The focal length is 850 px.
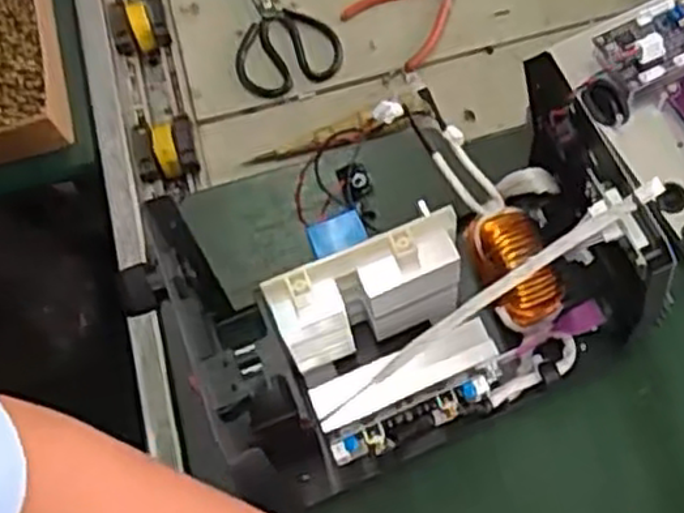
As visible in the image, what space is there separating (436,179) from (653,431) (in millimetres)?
256

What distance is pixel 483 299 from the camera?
1.568 ft

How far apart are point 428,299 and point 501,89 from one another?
0.338m

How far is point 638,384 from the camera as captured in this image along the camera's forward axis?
62.3 cm

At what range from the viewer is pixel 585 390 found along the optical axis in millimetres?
631

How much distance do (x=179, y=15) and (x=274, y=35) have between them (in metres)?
0.103

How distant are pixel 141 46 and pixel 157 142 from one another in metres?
0.126

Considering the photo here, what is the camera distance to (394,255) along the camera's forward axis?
54.2 cm

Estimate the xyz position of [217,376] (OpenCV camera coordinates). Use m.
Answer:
(-0.061, 0.059, 0.446)

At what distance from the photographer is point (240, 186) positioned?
721 mm

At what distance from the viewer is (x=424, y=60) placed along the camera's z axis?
33.54 inches

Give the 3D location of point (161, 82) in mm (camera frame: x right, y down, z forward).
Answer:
(-174, -171, 841)

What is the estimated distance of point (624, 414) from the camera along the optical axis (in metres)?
0.619

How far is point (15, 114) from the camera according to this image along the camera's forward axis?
72.5 cm

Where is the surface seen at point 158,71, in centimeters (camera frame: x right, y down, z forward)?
(-17.7, -18.3, 84.3)

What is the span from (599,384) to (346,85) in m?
0.395

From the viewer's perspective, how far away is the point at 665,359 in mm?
622
